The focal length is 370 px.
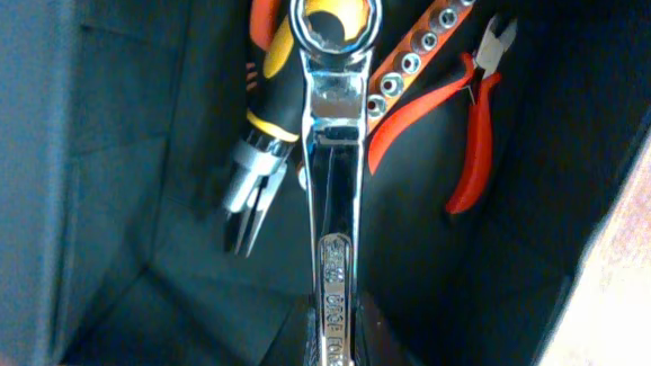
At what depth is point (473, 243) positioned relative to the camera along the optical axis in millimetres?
203

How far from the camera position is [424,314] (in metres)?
0.22

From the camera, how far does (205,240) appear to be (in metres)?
0.20

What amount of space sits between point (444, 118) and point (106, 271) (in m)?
0.17

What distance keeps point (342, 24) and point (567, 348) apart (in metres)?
0.25

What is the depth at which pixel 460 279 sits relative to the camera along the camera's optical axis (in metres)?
0.21

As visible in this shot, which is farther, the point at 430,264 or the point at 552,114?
the point at 430,264

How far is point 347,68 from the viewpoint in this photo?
0.241 feet

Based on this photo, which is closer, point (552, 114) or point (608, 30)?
point (608, 30)

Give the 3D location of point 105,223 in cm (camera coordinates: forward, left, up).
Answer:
(14.4, 8.5, -1.6)

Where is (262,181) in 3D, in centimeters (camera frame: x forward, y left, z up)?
(17.6, 3.0, 0.1)

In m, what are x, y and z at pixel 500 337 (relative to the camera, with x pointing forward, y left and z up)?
(0.163, -0.080, -0.070)

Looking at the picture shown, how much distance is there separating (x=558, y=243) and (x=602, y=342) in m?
0.16

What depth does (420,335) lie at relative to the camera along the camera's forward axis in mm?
213

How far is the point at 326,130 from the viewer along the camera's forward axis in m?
0.08

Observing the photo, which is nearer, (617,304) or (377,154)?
(377,154)

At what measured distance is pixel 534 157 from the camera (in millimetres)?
167

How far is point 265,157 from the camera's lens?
0.16 metres

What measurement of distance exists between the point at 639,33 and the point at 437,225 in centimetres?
12.2

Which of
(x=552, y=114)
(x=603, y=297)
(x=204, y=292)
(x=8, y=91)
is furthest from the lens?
(x=603, y=297)

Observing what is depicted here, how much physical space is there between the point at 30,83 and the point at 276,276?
0.14 meters

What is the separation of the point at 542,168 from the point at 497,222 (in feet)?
0.12

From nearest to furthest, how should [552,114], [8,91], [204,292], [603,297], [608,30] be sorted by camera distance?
[8,91] → [608,30] → [552,114] → [204,292] → [603,297]
